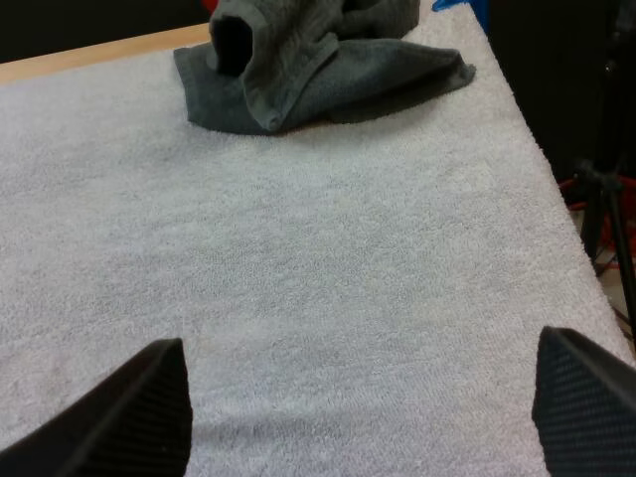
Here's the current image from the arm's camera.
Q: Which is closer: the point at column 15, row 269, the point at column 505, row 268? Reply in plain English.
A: Should be the point at column 505, row 268.
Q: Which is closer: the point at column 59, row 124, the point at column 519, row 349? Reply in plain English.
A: Should be the point at column 519, row 349.
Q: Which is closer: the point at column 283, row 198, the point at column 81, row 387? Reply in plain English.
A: Should be the point at column 81, row 387.
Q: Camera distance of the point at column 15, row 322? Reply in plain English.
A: Looks like 43.0 centimetres.
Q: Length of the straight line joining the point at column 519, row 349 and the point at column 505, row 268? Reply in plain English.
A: They're about 5.6 centimetres apart.
